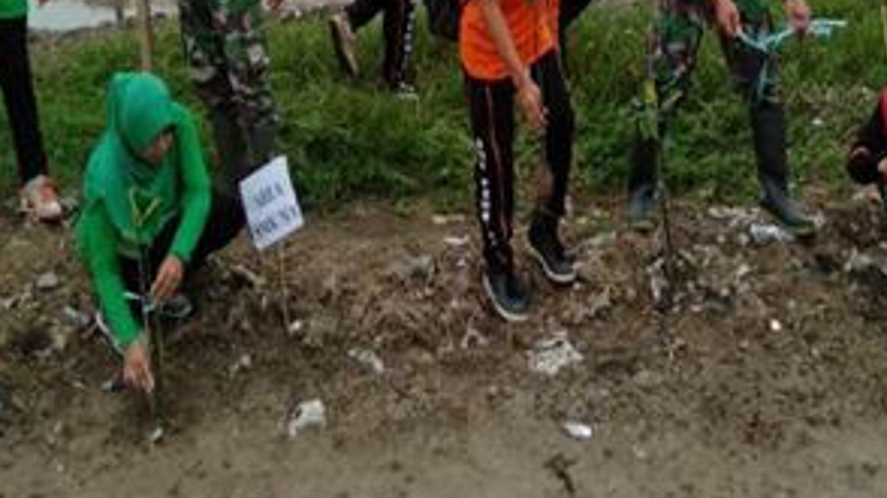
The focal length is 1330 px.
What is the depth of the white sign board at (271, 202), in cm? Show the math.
Endpoints: (261, 166), (282, 243)
Physical size ≈ 26.7 cm
Apparent size = sqrt((282 - 261)^2 + (243 - 166)^2) = 80 px
Distance = focal length * physical size / apparent size = 1330 * 26.7 / 80 = 443.9 cm
